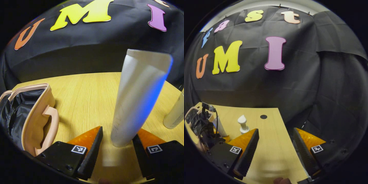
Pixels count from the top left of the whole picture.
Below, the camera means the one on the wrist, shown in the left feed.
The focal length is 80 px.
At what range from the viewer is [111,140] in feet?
0.376

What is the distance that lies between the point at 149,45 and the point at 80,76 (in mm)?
426

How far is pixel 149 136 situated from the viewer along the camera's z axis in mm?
76

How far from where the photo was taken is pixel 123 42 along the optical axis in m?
0.311

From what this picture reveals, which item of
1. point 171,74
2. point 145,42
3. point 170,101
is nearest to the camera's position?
point 170,101

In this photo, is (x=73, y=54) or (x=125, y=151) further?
(x=73, y=54)

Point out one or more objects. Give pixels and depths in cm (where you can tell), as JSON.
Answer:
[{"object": "upright white tube", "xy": [136, 97], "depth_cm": 5.1}, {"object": "open suitcase", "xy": [34, 120]}, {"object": "wooden table", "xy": [82, 89], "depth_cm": 30.5}]

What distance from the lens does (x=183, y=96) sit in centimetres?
6.7

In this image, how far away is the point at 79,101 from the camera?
9.77 inches

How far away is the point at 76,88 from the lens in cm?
31.8

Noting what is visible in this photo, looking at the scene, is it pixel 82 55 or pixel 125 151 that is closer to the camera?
pixel 125 151

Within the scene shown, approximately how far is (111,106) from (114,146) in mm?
119

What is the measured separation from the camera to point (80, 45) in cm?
33.9

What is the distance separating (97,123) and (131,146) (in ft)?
0.298

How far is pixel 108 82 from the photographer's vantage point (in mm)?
333

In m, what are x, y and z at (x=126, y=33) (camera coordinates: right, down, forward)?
(0.133, -0.336, 0.277)

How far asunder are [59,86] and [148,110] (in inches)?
13.94

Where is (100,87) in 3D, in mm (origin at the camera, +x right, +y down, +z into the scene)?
(30, -17, 299)
